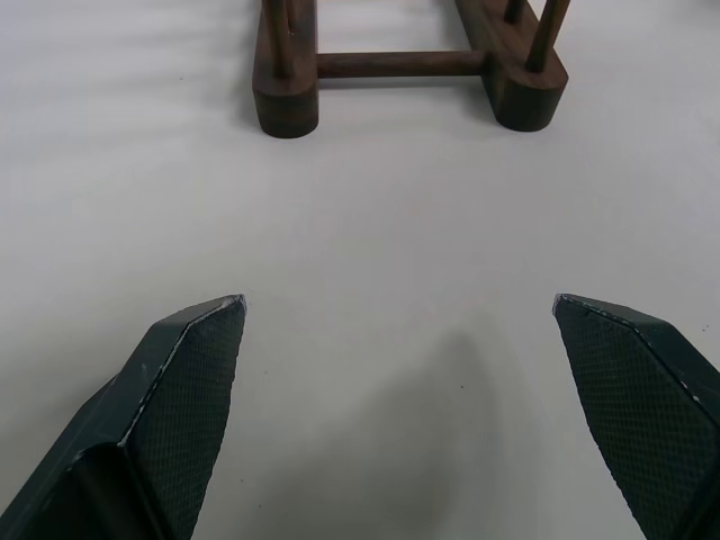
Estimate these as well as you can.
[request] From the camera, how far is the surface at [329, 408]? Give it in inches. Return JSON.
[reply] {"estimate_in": 4.2}
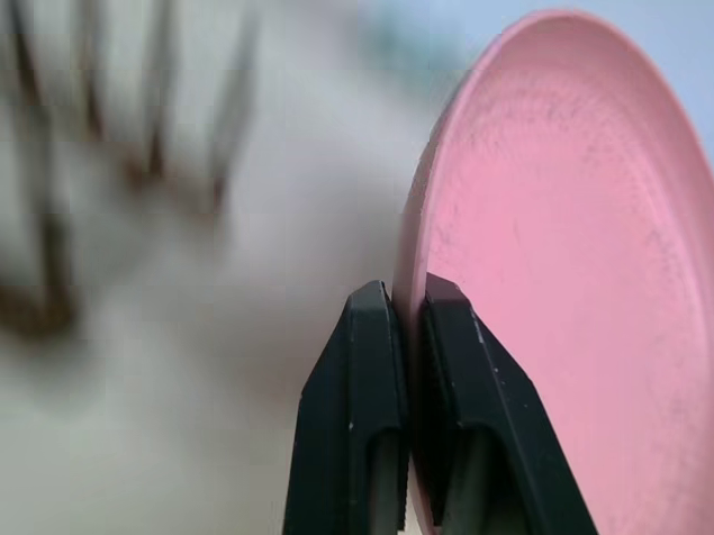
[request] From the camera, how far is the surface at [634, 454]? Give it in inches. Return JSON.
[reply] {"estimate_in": 6.3}
